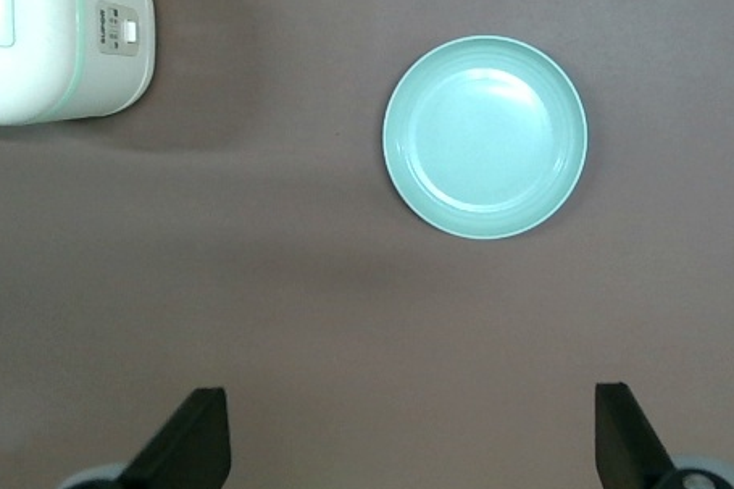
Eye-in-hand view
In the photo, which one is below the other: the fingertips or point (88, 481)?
point (88, 481)

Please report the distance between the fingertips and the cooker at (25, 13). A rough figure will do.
about 45 centimetres

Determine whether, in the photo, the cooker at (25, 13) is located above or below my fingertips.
above

